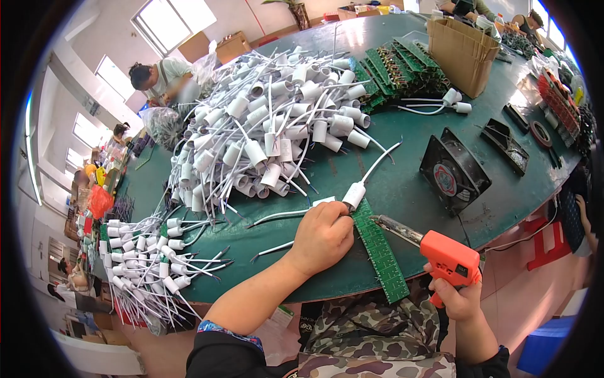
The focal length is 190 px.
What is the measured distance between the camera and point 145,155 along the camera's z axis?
0.790 meters

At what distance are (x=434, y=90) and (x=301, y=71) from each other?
35.1cm

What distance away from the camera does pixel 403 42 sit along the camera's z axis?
37.8 centimetres

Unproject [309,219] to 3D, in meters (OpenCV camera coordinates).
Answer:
(-0.001, 0.046, 0.305)

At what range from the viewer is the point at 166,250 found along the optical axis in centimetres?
39.3

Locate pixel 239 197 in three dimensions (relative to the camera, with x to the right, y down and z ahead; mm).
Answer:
(-173, 17, 450)

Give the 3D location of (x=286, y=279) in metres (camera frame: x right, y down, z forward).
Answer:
(-0.038, 0.142, 0.283)

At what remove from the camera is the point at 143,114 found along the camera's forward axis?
56.9cm

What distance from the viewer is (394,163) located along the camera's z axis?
14.62 inches

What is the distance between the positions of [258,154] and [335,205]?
0.160m

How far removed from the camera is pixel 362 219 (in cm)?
33.2

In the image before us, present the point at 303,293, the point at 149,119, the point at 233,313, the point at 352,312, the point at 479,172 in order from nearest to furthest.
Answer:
the point at 479,172
the point at 233,313
the point at 303,293
the point at 352,312
the point at 149,119

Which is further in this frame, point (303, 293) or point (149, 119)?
point (149, 119)

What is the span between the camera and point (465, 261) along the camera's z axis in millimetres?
152

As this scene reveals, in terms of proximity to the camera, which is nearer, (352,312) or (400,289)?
(400,289)

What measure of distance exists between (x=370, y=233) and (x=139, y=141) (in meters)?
1.375

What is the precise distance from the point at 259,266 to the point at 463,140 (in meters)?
0.545

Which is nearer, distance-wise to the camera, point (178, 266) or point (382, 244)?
point (382, 244)

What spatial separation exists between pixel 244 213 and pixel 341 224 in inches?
9.82

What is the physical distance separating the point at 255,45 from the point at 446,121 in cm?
380.4

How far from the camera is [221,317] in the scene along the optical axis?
254 mm

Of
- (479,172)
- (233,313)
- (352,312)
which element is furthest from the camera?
(352,312)

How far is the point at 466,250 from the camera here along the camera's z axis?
0.519 feet
